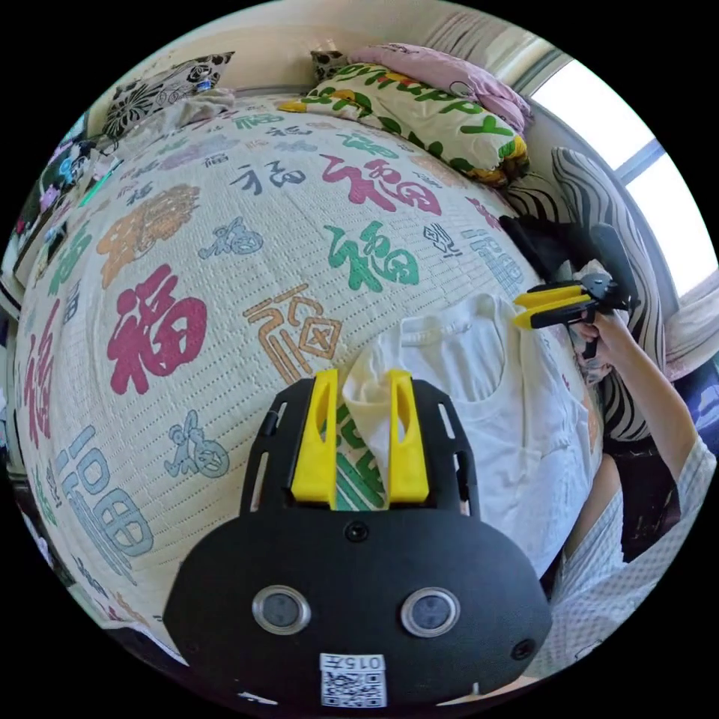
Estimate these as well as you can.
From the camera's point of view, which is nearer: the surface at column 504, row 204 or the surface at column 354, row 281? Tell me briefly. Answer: The surface at column 354, row 281 is nearer the lens.
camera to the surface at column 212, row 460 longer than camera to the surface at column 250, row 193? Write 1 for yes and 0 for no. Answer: 0
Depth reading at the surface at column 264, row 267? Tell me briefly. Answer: Around 18.0 cm.
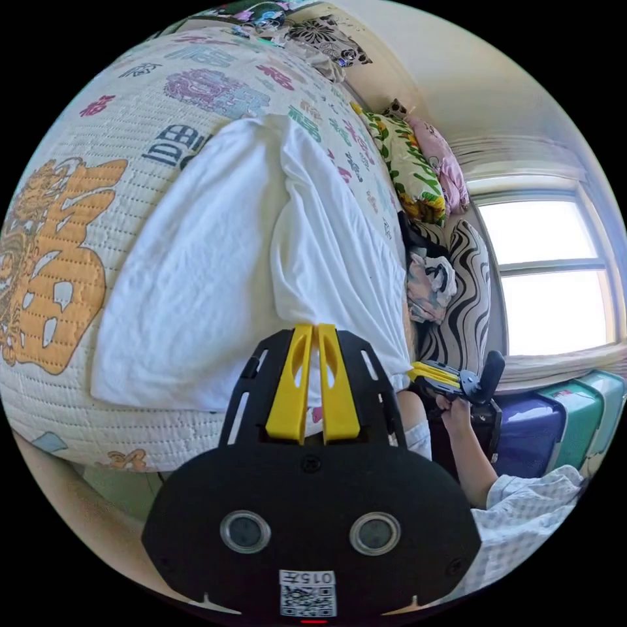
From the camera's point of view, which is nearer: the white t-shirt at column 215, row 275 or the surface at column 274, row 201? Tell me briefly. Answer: The white t-shirt at column 215, row 275 is nearer the lens.
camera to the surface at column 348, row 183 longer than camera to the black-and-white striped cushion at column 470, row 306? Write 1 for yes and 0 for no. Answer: 0
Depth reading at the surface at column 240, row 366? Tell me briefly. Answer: Around 14.4 cm.
